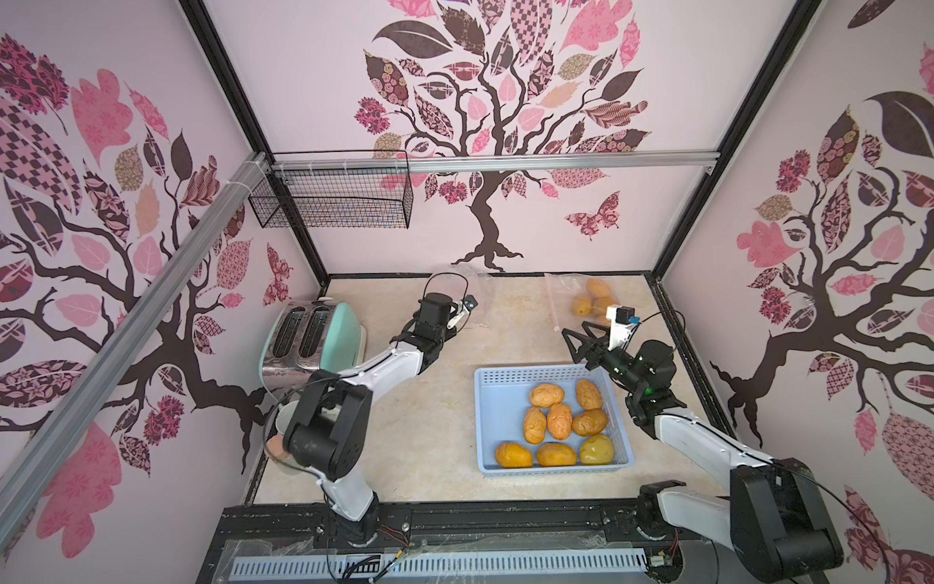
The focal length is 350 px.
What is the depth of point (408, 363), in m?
0.628
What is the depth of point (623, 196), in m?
1.070
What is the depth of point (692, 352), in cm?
109.3
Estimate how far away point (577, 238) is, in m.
1.181
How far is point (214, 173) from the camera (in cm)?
76.0
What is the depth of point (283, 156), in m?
0.937
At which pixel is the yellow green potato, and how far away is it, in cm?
(598, 447), 82.2 cm
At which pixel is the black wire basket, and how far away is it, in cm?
(372, 198), 80.3 cm
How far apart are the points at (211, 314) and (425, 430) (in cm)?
54.7
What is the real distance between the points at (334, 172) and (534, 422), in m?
0.814
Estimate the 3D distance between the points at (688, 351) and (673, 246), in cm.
34.2
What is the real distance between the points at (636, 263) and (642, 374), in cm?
70.9
